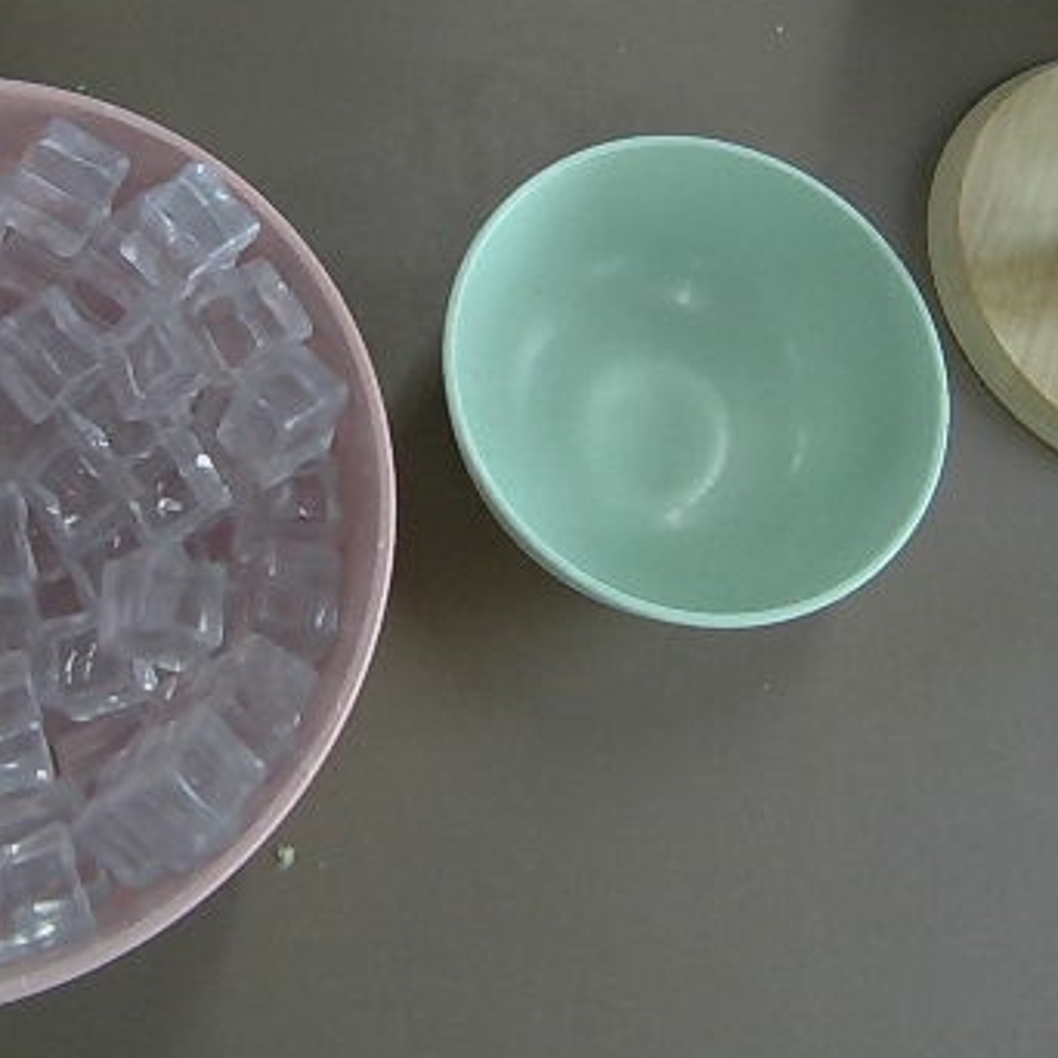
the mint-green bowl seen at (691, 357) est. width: 13.4 centimeters
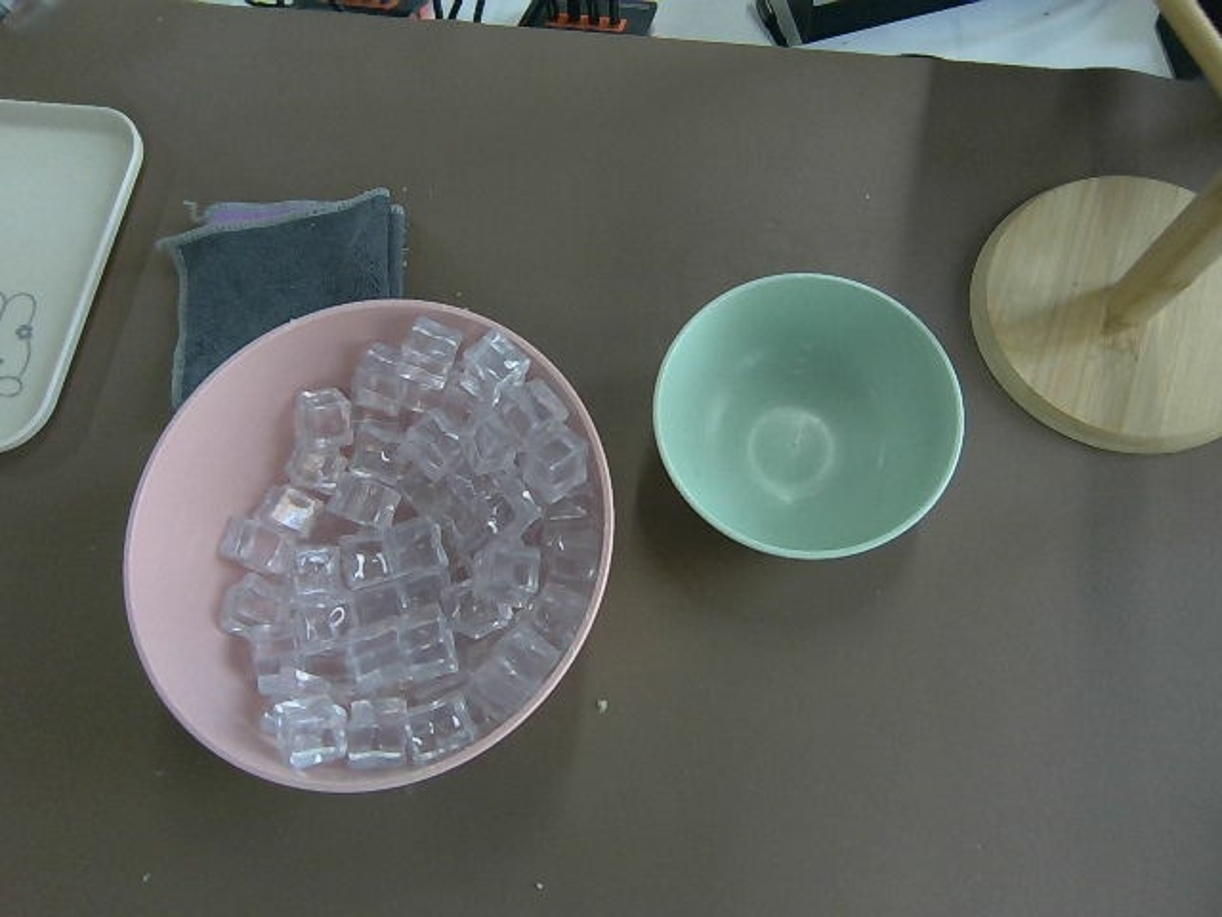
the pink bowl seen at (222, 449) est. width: 19.8 centimeters
